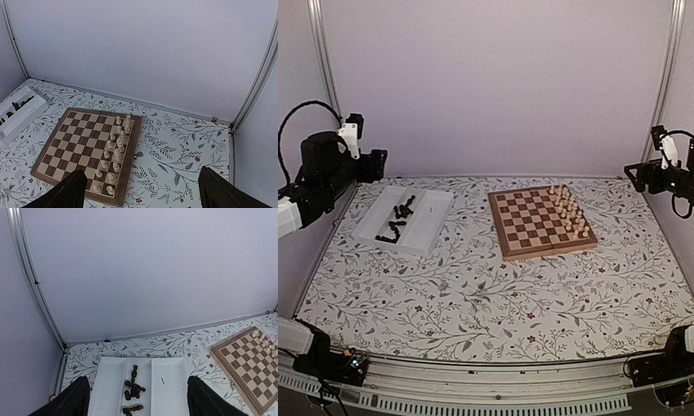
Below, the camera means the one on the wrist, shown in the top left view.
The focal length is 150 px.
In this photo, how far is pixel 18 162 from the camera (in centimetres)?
35.7

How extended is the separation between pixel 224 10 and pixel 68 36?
0.546 meters

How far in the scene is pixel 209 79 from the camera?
1.425 feet

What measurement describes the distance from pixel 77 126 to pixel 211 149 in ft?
1.426

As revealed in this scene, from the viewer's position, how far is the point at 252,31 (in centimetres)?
28.8

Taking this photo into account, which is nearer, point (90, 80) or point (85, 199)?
point (85, 199)

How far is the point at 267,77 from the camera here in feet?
1.052

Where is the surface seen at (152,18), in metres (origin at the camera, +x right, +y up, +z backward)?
(0.036, 0.240, -0.375)

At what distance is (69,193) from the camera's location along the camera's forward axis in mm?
72

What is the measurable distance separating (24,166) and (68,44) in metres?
0.489

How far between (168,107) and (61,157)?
414 millimetres

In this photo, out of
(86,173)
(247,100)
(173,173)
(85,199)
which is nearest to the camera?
(85,199)

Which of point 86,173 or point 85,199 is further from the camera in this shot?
point 86,173

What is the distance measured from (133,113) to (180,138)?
0.189 meters

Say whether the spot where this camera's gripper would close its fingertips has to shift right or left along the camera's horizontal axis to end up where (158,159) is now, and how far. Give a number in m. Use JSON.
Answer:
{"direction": "right", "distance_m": 0.051}

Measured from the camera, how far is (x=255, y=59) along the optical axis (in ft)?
1.079

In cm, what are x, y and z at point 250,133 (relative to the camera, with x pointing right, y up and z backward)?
(35.2, -9.9, -37.5)

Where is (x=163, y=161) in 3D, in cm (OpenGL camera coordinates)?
(6.7, -16.3, -39.0)

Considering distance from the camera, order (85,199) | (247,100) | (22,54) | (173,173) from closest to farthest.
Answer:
(85,199), (173,173), (247,100), (22,54)

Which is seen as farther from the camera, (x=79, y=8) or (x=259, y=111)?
(x=79, y=8)

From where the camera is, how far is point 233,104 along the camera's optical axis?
45.1 centimetres

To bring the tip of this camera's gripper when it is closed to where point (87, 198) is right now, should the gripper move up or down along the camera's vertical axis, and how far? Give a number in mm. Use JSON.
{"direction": "down", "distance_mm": 177}

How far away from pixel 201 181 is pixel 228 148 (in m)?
0.398

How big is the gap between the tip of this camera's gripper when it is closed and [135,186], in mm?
292

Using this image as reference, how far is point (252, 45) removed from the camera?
0.312 meters

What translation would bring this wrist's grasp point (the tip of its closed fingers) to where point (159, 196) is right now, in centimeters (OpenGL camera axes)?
(4.8, -17.9, -22.1)

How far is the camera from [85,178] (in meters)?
0.097
